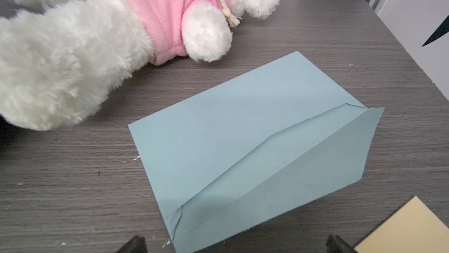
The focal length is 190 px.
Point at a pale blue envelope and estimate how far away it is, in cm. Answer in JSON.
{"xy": [228, 120], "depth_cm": 18.0}
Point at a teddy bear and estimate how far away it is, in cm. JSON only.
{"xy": [69, 56], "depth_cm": 12.0}
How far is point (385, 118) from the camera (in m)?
0.19
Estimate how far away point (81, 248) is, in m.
0.12
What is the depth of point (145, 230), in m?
0.13
